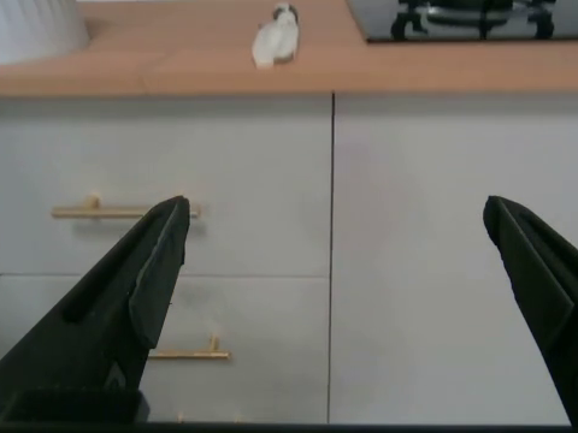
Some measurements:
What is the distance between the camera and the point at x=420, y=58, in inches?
Approximately 13.5 inches.
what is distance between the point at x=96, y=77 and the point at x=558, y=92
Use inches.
Approximately 14.8 inches.
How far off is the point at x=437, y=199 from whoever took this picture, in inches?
Approximately 15.1 inches.
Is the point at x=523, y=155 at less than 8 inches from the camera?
No.
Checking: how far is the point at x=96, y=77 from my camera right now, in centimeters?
Approximately 32.4 centimeters.
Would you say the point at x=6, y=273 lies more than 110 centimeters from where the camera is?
No.
